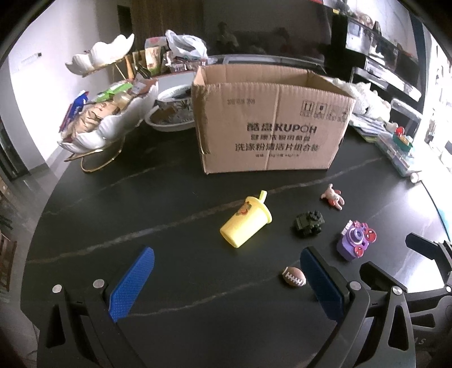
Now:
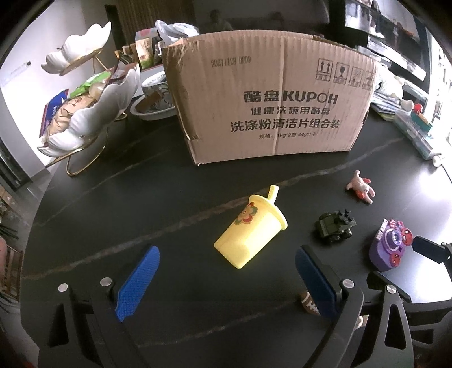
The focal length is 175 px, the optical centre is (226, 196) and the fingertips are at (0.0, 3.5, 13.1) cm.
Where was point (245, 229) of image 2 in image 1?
[243, 219]
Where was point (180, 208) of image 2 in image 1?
[192, 205]
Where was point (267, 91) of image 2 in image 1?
[264, 123]
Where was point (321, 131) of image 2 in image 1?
[303, 153]
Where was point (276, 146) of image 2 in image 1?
[267, 163]
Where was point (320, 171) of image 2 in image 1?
[301, 183]
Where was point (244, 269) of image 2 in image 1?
[241, 248]
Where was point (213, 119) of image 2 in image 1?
[224, 140]
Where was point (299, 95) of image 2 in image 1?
[287, 127]
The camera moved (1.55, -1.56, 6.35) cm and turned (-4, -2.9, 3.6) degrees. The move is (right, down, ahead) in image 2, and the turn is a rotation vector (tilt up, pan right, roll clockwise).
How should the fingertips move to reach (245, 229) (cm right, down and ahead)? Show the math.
Same point in image 1: (243, 219)
Lens distortion: small
With the camera's turn undone = (243, 219) rotated by (4, 2.9, -3.6) degrees = (253, 205)
Disparity in y = 205 - 229 = -24 px
Pixels from centre = 205 - 196 = 9 px
Depth = (focal length * move down - pixels from centre * move ahead) / disparity = (175 * (-1.56) - 9 * 6.35) / (-24) = (-273 - 57.15) / (-24) = -330.15 / (-24) = 13.8 cm
Right of the camera = (x - centre x) * depth / focal length = (245 - 226) * 13.8 / 175 = 1.5 cm
Down from the camera = (y - centre y) * depth / focal length = (229 - 196) * 13.8 / 175 = 2.6 cm
From the fingertips = (right, down, depth) - fingertips = (1.5, 2.6, 13.8) - (0.0, 3.5, 13.1) = (1.5, -0.9, 0.7) cm
If I closed now, would that point be between the fingertips? maybe
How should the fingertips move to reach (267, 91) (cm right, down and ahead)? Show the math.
Same point in image 1: (264, 123)
Lens distortion: too large to triangulate
Depth by eye ≈ 13.9 cm
Right of the camera ≈ 3.8 cm
Down from the camera ≈ -9.9 cm
From the fingertips = (right, down, depth) - fingertips = (3.8, -9.9, 13.9) - (0.0, 3.5, 13.1) = (3.8, -13.4, 0.8) cm
If I closed now, would that point be between the fingertips? no
